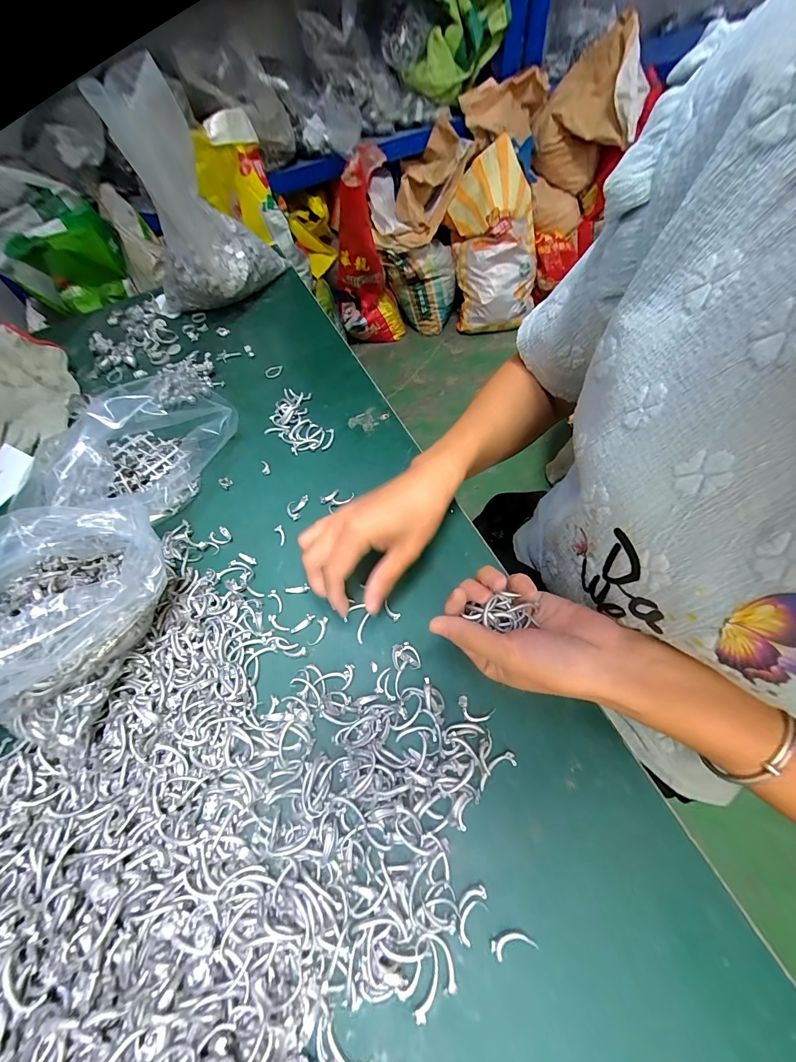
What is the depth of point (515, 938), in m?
0.21
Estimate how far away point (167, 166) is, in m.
0.40
